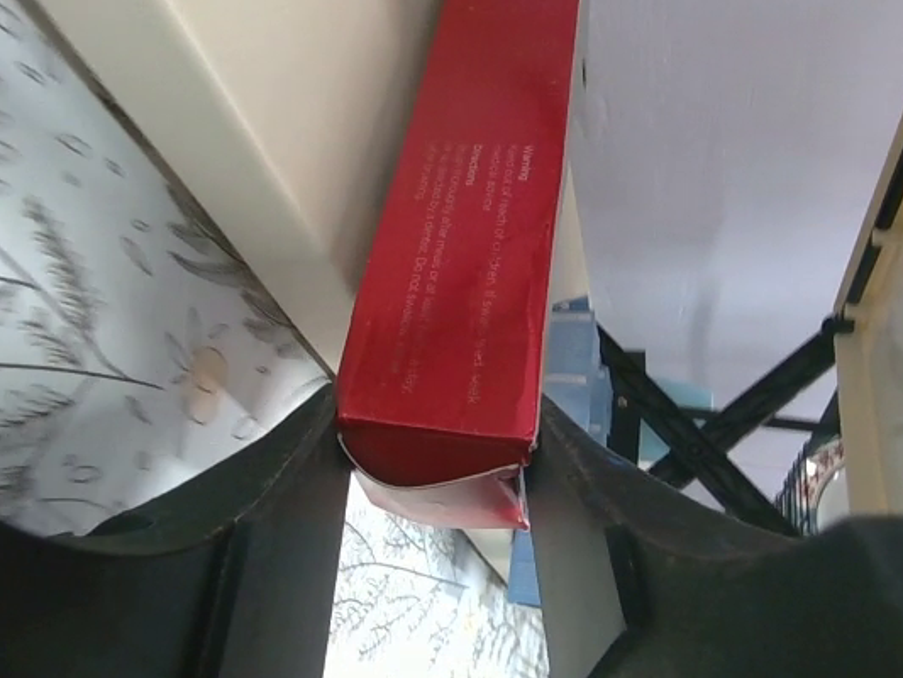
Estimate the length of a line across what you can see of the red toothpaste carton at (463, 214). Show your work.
Physical size ≈ 3.9 cm
Edge pixels: (384, 207), (556, 224)
Size in pixels = √((556 − 384)² + (224 − 207)²) = 173 px
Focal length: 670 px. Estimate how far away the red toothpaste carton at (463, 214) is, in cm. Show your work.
Depth = focal length × physical size ÷ size in pixels = 670 × 3.9 ÷ 173 = 15.1 cm
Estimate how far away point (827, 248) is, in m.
0.537
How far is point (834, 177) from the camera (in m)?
0.476
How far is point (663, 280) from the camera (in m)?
0.596
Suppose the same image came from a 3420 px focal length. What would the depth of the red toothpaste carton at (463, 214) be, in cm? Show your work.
Depth = focal length × physical size ÷ size in pixels = 3420 × 3.9 ÷ 173 = 77.1 cm
